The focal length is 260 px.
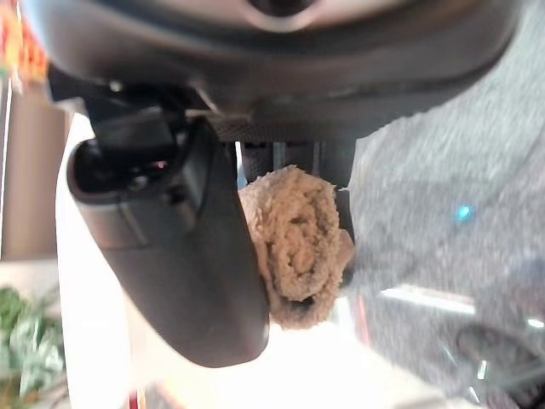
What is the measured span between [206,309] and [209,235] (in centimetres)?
2.3

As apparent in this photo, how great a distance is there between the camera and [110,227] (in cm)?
5.8

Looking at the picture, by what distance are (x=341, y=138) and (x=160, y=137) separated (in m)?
0.050

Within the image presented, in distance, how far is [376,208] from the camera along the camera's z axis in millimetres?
504

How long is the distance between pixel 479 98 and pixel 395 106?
48.3 centimetres

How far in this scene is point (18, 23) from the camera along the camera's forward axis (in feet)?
1.036

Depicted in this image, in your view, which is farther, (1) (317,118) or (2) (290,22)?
(1) (317,118)

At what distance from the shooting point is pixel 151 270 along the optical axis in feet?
0.208

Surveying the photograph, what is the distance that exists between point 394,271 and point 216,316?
1.594 feet

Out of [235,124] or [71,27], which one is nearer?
[71,27]

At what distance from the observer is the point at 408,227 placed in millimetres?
468

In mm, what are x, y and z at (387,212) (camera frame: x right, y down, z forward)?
(223, -2, 493)

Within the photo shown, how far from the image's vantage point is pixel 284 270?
82 mm

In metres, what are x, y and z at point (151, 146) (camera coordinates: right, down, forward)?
(-0.029, -0.016, 0.061)

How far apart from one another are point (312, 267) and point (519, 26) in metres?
0.555

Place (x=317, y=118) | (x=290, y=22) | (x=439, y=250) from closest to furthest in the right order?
(x=290, y=22) < (x=317, y=118) < (x=439, y=250)

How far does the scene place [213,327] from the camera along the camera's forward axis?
77 mm

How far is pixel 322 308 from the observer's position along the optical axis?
8.5cm

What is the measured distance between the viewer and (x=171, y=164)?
6.1cm

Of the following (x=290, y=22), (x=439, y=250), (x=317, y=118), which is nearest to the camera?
(x=290, y=22)

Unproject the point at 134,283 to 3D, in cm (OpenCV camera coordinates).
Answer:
(-3.5, 1.8, 6.5)

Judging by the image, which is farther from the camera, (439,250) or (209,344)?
(439,250)
